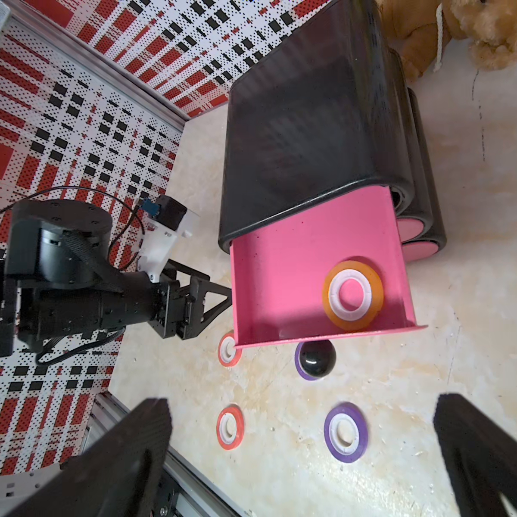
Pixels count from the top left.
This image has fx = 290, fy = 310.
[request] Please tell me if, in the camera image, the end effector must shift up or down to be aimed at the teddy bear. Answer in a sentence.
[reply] It has to go up to point at the teddy bear.
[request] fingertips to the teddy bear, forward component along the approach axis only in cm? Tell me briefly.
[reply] 33.1cm in the pointing direction.
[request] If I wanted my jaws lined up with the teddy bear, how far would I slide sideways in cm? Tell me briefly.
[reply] My estimate is 21.8cm right.
